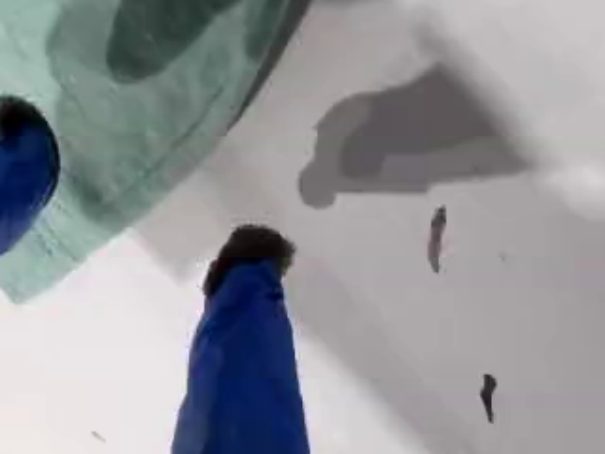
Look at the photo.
The depth of the spot at pixel [447, 52] is 6.1 inches.
The 3D distance between the spot at pixel [121, 277] and the spot at pixel [286, 48] comes to 2.6 inches.
The camera sees the spot at pixel [382, 44] at a depth of 6.2 inches.
The depth of the spot at pixel [21, 10] is 7.0 inches.
